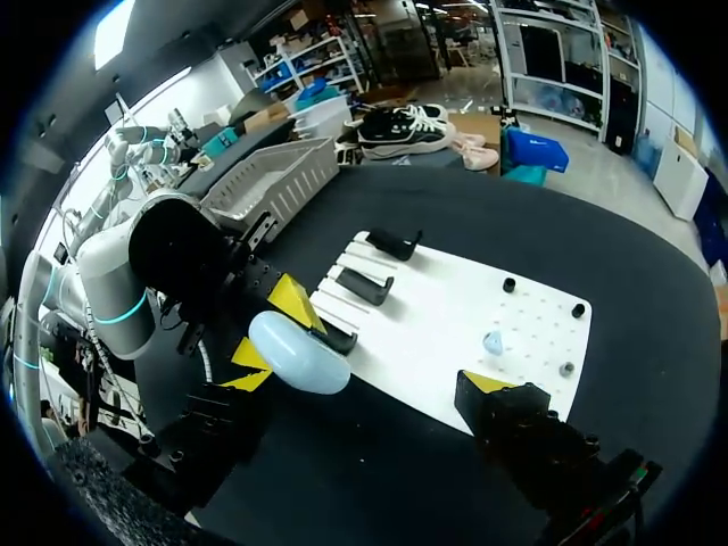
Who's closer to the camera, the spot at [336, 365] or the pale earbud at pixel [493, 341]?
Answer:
spot at [336, 365]
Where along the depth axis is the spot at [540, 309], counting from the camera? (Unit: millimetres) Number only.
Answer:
186
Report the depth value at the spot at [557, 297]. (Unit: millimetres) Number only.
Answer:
184
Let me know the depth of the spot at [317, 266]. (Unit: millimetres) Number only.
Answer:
318
